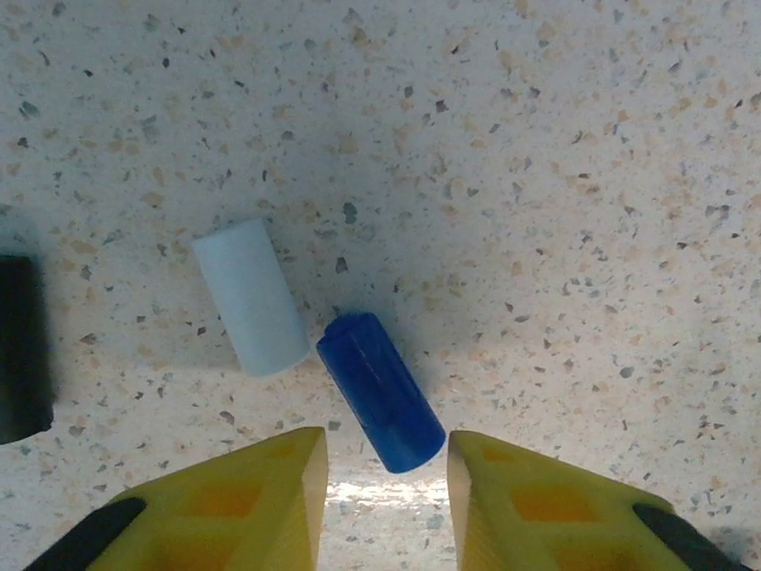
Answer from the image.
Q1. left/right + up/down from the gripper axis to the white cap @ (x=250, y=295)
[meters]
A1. It's 0.028 meters left and 0.028 meters up.

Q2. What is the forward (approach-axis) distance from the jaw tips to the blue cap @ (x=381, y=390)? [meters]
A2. Roughly 0.011 meters.

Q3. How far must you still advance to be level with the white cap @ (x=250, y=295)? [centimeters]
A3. 1.5 centimeters forward.

